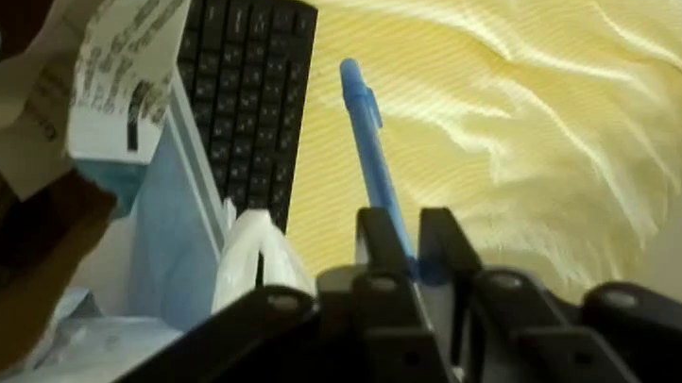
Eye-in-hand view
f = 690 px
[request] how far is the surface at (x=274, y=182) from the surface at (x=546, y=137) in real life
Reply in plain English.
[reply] Straight-line distance, the surface at (x=546, y=137) to the surface at (x=274, y=182): 39 cm.
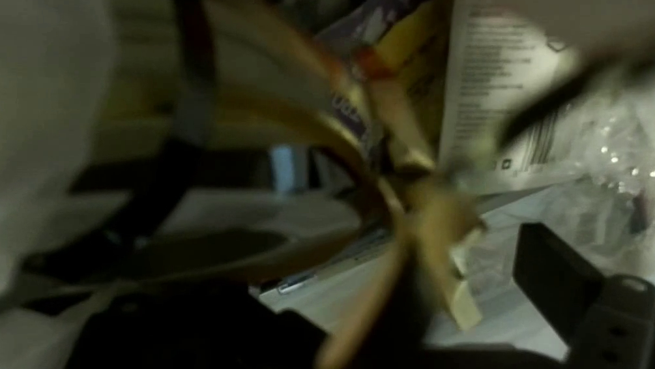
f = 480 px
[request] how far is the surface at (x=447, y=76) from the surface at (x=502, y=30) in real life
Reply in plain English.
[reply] Straight-line distance, the surface at (x=502, y=30) to the surface at (x=447, y=76): 2 cm.
